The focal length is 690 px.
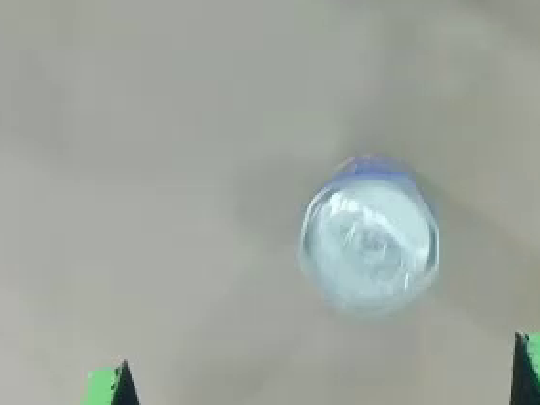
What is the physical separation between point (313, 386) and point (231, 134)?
15.2 cm

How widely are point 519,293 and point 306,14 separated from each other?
7.67 inches

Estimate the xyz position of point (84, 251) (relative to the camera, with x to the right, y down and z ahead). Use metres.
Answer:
(-0.110, 0.029, 0.398)

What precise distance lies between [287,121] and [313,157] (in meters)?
0.024

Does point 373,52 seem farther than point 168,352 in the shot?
No

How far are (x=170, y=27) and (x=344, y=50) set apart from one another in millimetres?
97

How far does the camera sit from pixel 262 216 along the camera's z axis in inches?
15.00

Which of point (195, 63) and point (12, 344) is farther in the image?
point (12, 344)

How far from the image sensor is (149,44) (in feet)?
1.233

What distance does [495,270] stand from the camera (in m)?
0.367

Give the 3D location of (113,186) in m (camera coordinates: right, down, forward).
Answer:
(-0.090, -0.009, 0.390)

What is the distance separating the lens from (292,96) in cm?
36.9

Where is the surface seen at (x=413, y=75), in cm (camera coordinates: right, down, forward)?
(7.6, -6.8, 35.9)

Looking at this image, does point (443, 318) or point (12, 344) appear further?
point (12, 344)

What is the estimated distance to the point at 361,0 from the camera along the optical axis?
1.170ft

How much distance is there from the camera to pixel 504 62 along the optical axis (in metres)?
0.351

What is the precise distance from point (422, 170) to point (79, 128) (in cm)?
19.6

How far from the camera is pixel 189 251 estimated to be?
1.278 feet

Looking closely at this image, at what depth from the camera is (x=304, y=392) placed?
39.2 centimetres

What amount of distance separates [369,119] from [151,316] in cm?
16.9

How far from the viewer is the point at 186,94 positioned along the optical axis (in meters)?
0.377
